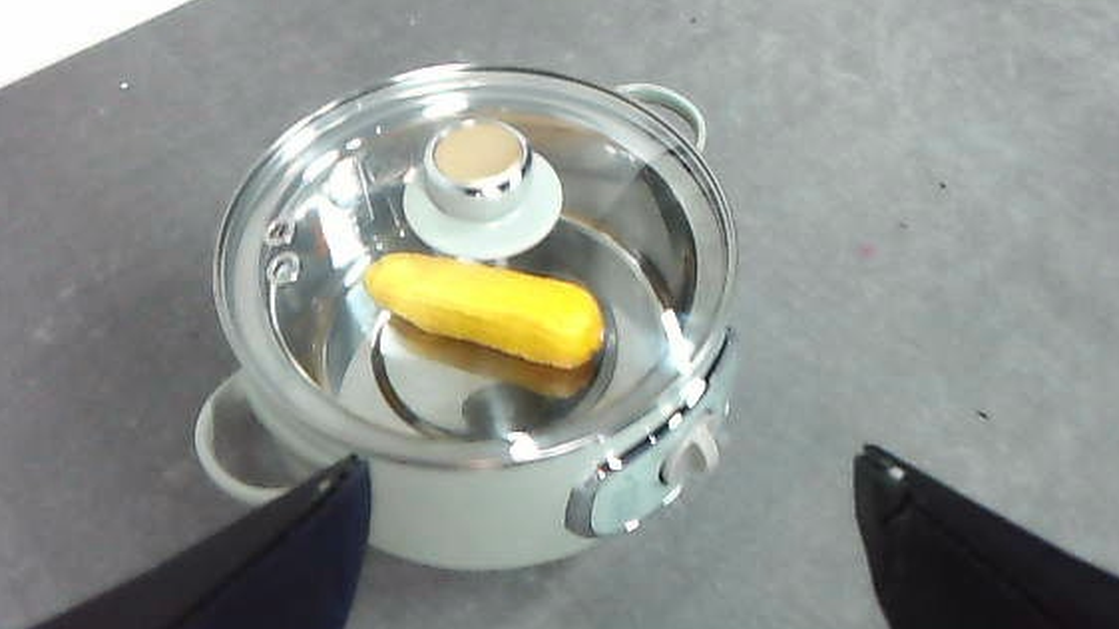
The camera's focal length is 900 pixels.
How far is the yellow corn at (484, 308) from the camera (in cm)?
48.3
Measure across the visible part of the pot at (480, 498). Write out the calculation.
Real span ≈ 26.4 cm
Edges: (445, 569), (501, 66)
Span in the image = √((501 - 445)² + (569 - 66)²) = 506 px
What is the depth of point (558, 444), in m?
0.367
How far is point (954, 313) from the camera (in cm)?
57.8
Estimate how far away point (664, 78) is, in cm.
69.3
